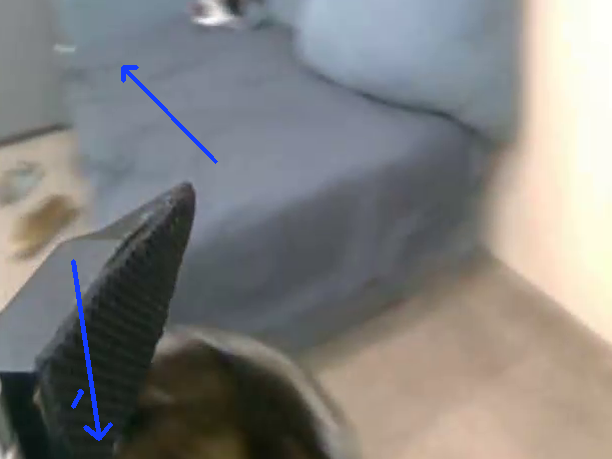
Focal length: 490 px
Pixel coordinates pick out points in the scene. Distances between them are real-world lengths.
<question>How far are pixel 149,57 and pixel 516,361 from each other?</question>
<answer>117.4 cm</answer>
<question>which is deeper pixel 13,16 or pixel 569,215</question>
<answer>Pixel 13,16</answer>
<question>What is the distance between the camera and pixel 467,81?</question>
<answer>92.8 cm</answer>
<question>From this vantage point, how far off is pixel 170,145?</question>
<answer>102.9 cm</answer>
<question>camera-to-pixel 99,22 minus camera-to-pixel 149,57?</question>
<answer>33.8 cm</answer>
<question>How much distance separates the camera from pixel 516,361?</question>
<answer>92.4 cm</answer>
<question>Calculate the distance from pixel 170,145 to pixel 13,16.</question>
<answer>123.6 cm</answer>
